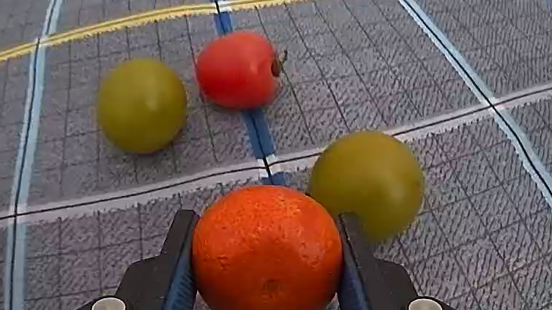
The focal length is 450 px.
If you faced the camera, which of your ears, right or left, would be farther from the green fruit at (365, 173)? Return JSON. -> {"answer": "right"}
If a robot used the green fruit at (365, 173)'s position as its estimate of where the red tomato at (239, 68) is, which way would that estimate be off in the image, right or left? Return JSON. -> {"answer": "right"}
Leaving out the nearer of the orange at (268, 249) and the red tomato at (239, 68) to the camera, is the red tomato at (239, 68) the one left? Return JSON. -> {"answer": "yes"}
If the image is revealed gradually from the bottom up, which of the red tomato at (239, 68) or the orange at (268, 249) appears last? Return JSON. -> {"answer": "the red tomato"}
